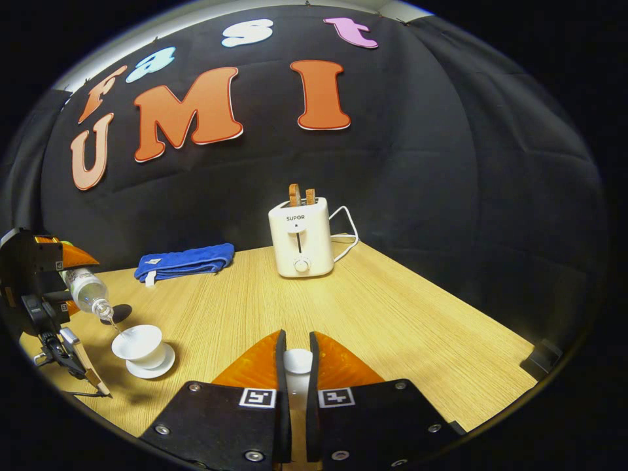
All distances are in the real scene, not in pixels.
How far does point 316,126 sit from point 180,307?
682 millimetres

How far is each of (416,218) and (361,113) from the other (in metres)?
0.443

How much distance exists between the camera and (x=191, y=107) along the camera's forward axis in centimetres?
46.8

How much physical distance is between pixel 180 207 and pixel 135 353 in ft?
1.937

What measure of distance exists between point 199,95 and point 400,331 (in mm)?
854

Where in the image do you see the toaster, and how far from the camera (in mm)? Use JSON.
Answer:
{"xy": [301, 239], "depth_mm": 438}

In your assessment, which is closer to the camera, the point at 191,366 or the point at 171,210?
the point at 191,366

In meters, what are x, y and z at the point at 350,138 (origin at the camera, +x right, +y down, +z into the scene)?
(0.126, -0.361, 0.616)

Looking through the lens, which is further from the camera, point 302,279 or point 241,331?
point 302,279

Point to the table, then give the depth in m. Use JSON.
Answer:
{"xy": [398, 327], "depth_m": 0.260}

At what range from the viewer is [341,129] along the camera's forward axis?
23.59 inches

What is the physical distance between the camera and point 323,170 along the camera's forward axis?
65.6 cm

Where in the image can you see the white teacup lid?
[297, 361]

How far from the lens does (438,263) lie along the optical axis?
2.129 feet

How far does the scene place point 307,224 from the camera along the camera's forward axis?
1.403ft

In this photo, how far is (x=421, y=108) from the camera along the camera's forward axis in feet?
1.681

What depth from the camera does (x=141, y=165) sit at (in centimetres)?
49.9

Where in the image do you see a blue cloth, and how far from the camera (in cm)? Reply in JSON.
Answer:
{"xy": [185, 260], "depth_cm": 60.3}

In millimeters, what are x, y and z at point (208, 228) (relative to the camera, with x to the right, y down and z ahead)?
(-365, -29, 663)

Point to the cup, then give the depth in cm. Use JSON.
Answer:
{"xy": [137, 341], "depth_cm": 16.5}

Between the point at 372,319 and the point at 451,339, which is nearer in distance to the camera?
the point at 451,339

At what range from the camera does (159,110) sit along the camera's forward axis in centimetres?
43.5
